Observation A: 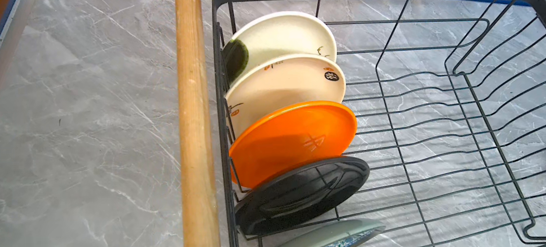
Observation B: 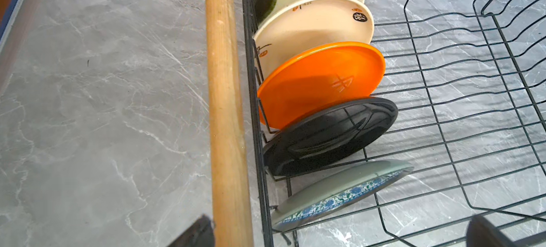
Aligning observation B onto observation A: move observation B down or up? down
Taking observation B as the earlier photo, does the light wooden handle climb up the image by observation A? no
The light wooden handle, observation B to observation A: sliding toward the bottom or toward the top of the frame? toward the bottom
